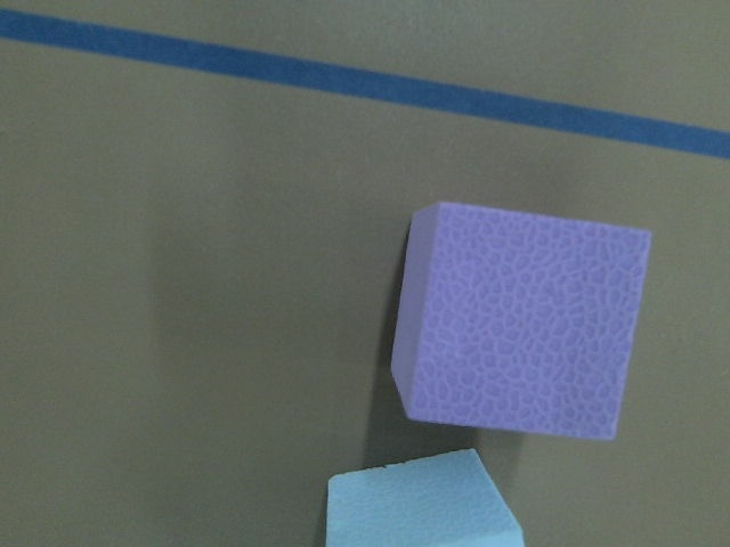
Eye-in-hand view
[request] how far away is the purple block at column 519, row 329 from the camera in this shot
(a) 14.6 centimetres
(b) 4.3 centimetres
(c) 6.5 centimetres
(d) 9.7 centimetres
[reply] a
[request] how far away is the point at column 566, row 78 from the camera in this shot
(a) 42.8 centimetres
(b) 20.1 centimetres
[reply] b
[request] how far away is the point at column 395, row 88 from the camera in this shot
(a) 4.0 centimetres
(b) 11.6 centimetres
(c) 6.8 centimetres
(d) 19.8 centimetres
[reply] d
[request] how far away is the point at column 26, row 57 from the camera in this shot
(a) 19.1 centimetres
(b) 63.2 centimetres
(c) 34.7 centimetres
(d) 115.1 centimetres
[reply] a
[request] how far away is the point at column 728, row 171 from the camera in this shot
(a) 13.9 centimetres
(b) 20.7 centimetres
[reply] b
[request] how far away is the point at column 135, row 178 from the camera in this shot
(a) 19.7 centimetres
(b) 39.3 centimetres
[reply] a
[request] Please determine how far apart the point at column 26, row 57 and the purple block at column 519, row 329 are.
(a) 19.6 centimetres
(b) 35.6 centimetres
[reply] a
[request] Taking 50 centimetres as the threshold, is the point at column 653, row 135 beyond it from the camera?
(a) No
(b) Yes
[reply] a
